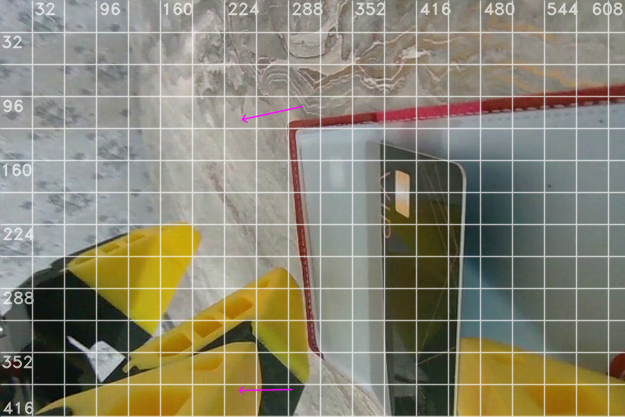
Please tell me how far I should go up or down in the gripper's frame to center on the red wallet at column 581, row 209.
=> Up by 3.5 cm
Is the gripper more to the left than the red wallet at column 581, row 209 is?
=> Yes
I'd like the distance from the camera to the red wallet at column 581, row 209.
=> About 8.2 cm
